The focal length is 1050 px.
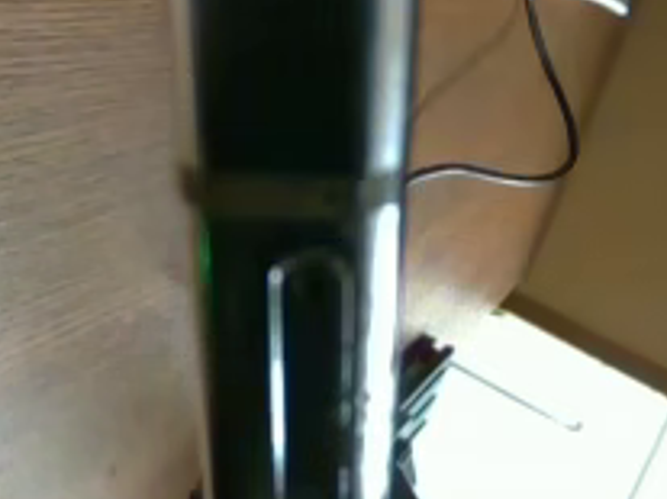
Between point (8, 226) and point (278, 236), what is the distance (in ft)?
0.568

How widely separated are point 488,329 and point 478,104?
0.393 m

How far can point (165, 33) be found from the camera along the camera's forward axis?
23.5 centimetres

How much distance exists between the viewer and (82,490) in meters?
0.303

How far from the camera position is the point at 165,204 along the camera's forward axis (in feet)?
0.889

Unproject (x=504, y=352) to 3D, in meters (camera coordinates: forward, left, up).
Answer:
(0.982, -0.157, -0.093)

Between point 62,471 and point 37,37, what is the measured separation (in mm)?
134

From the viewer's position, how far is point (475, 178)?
0.596 metres

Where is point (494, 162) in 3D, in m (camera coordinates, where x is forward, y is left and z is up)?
(0.618, -0.095, 0.052)

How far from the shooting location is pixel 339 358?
58mm

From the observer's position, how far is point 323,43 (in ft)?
0.162

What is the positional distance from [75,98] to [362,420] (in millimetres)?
169

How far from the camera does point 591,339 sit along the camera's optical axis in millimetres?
952

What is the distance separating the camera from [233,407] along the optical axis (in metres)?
0.059

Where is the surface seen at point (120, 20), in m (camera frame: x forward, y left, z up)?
(0.217, 0.045, 0.048)

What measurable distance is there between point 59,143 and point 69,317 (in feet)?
0.170

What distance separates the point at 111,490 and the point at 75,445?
1.51 inches

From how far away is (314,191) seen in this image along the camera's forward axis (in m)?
0.053
